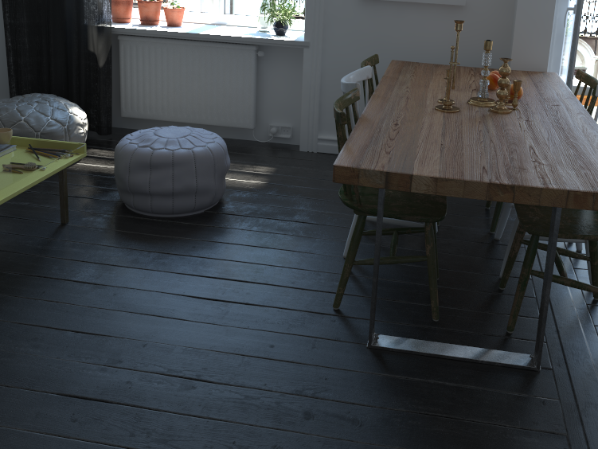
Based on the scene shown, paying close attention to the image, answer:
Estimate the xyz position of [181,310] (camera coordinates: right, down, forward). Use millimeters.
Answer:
(-456, 328, 2874)

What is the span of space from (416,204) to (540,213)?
0.48 metres

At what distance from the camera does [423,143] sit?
260 cm

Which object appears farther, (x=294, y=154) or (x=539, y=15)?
(x=294, y=154)

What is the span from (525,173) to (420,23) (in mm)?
2356

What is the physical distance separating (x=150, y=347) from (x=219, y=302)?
0.39 metres

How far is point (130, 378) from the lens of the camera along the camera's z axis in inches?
96.6

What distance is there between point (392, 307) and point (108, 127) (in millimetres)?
2868

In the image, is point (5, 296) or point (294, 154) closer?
point (5, 296)

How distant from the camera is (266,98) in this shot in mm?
4911

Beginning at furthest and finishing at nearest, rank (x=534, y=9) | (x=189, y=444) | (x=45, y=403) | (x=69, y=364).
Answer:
(x=534, y=9)
(x=69, y=364)
(x=45, y=403)
(x=189, y=444)

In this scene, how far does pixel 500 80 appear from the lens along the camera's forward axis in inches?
121

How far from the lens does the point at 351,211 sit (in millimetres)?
3866

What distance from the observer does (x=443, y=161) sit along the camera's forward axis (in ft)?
7.90

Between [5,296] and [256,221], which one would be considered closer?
[5,296]

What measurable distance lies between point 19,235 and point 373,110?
179 centimetres

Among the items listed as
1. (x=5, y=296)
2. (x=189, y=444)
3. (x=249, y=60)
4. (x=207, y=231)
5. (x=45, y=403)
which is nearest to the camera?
(x=189, y=444)

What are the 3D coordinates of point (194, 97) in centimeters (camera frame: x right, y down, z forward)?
(-74, -89, 493)

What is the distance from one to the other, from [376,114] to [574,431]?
1.42 metres

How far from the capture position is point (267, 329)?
2.76m

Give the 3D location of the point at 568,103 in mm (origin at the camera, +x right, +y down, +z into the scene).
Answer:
(1328, -588, 3337)

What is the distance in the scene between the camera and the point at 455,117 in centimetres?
300

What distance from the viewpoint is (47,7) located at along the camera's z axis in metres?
4.73
